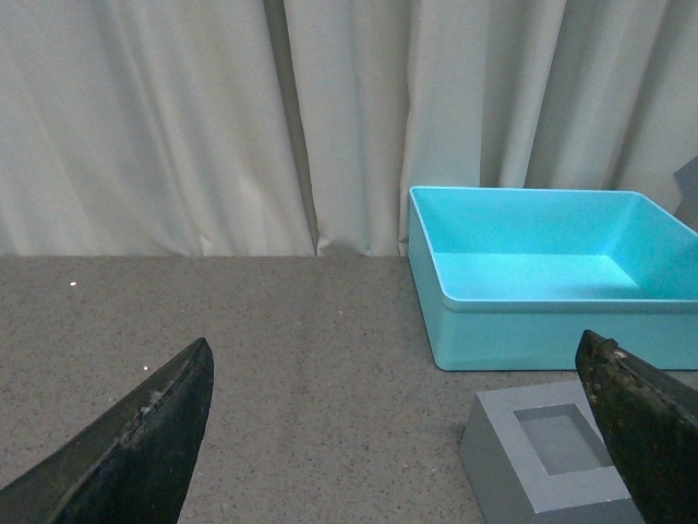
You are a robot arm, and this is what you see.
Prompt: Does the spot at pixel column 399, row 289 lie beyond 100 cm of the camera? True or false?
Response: False.

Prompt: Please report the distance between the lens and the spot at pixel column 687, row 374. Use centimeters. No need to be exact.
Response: 45

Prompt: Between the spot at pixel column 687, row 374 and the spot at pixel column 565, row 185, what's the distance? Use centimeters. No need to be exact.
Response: 28

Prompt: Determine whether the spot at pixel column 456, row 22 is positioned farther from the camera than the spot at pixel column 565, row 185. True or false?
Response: False.

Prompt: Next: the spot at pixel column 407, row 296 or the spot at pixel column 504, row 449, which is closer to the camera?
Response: spot at pixel column 504, row 449

